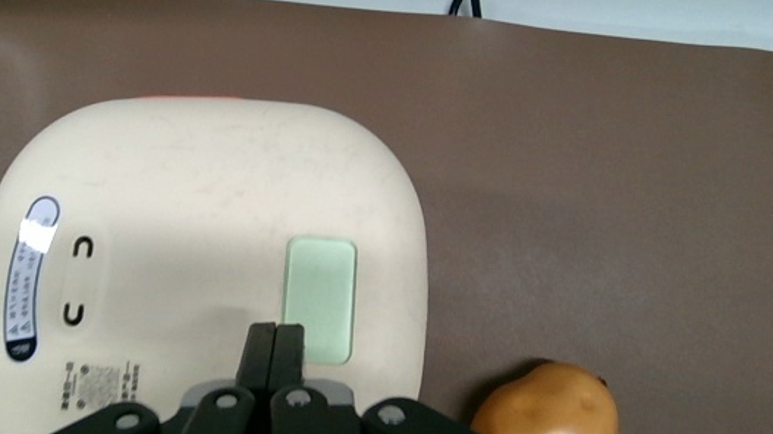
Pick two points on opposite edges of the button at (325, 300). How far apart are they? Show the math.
Actual size ≈ 2.5 cm
Edge pixels: (285, 298), (354, 302)
Apparent size = √((354 - 285)² + (302 - 298)²) = 69 px
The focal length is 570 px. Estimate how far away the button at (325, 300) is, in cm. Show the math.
Distance = focal length × actual size / apparent size = 570 × 2.5 / 69 = 20.7 cm
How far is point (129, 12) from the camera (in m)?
0.455
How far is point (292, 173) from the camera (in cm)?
21.6
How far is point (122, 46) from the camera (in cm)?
44.9
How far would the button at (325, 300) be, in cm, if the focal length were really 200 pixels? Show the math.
Distance = focal length × actual size / apparent size = 200 × 2.5 / 69 = 7.2 cm
